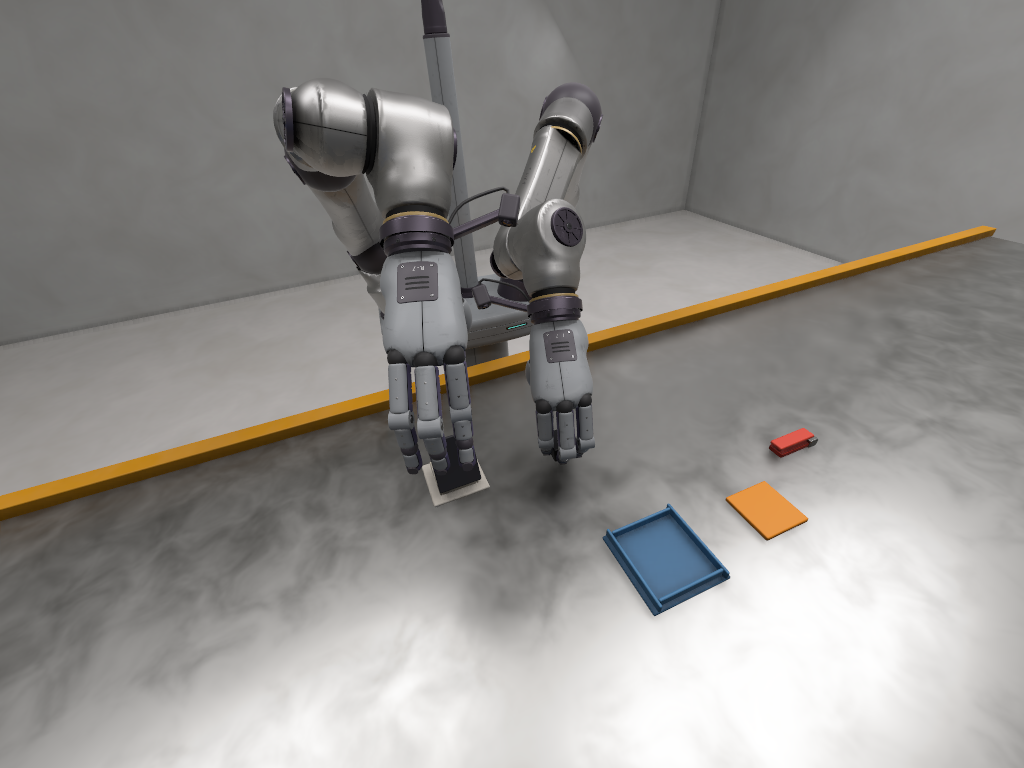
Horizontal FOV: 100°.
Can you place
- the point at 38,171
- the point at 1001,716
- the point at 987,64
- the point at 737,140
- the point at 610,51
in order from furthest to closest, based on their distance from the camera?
the point at 737,140
the point at 610,51
the point at 38,171
the point at 987,64
the point at 1001,716

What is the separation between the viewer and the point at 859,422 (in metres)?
0.589

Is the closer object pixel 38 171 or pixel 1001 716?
pixel 1001 716

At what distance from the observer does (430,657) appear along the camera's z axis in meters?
0.386

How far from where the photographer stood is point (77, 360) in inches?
103.17

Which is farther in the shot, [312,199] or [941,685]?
[312,199]

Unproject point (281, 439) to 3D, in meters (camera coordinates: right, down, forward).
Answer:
(-0.340, 0.082, 0.631)

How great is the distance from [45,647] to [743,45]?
466.8 cm

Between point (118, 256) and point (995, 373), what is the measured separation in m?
4.064

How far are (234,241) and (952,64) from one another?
4.443 metres

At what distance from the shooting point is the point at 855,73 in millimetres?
2702

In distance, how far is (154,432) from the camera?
2.025m

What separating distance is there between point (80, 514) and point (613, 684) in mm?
665

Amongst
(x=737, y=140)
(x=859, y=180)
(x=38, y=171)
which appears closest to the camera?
(x=38, y=171)

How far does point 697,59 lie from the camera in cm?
356.9

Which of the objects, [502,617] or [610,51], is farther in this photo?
[610,51]

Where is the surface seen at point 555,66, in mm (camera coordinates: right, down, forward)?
(325, -2373, 3195)

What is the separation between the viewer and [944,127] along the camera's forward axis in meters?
2.390

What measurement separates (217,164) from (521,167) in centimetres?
214.2

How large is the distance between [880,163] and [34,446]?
4.920 meters

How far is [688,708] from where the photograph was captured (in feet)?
1.132

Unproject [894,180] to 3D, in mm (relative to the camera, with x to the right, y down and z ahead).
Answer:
(2386, -1269, 2666)

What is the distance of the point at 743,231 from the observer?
372.8 centimetres
